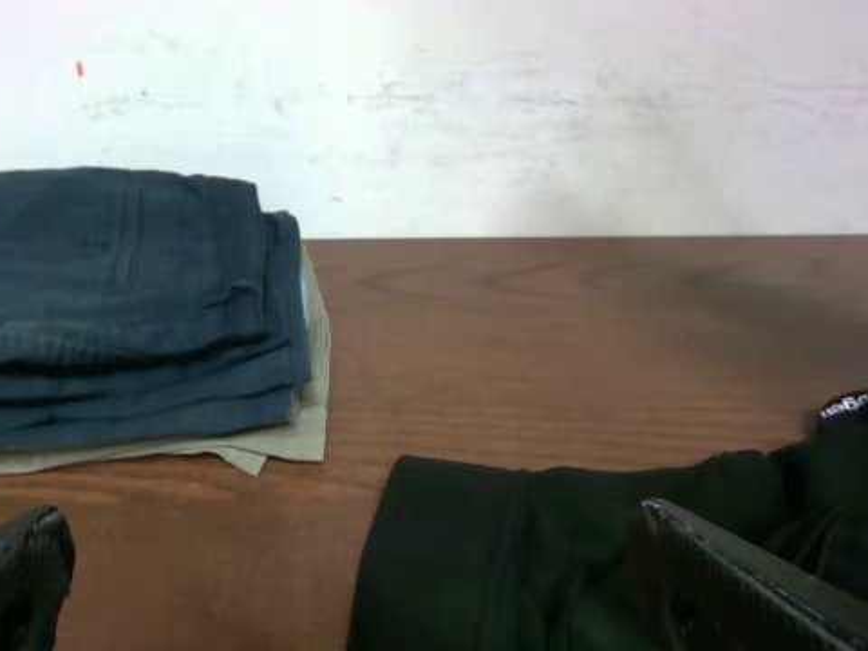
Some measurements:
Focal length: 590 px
**Relative to the gripper, how far over to the left or right is the dark cloth located at (76,317)?**
left 154 millimeters

**Estimate the distance between the camera and the dark cloth located at (76,317).**
330 millimeters

